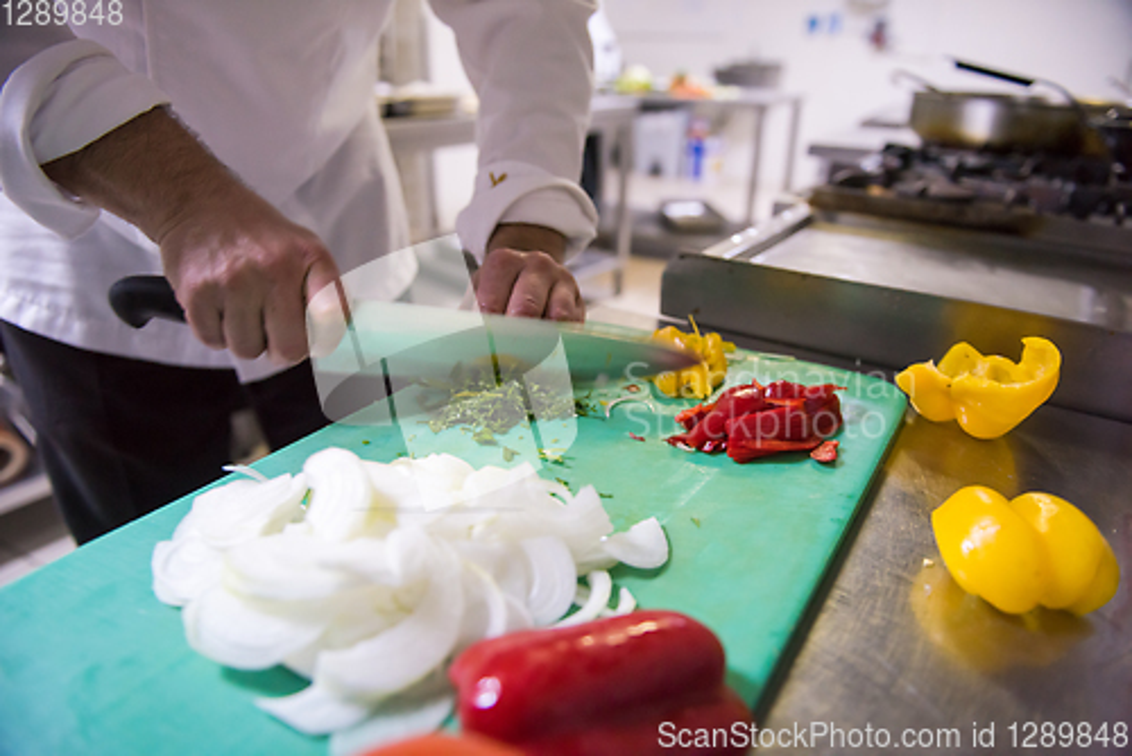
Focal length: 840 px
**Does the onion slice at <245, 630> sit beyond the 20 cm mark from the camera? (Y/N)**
Y.

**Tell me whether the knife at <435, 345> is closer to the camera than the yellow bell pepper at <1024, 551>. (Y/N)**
N.

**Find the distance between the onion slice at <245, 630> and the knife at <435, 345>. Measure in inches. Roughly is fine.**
9 in.

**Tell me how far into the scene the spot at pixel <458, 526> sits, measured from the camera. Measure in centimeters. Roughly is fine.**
41 cm.

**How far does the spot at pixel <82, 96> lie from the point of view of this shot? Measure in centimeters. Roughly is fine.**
44 cm.

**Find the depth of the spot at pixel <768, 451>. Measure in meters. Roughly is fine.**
0.52 m.

